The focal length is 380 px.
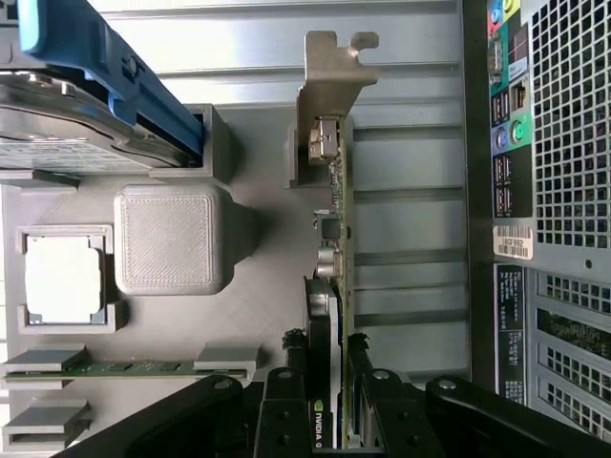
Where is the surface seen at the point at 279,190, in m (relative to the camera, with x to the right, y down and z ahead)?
(-0.016, -0.027, 0.235)

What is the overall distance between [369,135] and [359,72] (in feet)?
0.423

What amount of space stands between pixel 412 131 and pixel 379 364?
0.151 m

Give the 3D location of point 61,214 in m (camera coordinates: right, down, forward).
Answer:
(-0.150, -0.012, 0.230)

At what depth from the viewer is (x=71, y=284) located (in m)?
0.218

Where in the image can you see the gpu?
(336, 239)

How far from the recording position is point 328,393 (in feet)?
0.441

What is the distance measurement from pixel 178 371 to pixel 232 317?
0.144 ft

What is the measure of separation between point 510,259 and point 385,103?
0.119 m

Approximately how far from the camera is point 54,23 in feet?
0.253

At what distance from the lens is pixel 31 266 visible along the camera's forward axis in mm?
217

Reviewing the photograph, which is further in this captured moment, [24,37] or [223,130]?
[223,130]

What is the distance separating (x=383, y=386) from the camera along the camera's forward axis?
0.326ft

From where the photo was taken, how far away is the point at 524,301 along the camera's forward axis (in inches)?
8.97

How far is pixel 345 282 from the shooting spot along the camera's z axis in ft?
0.468

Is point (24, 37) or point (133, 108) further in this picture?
point (133, 108)

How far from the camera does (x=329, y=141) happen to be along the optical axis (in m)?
0.142

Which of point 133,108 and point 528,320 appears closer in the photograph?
point 133,108
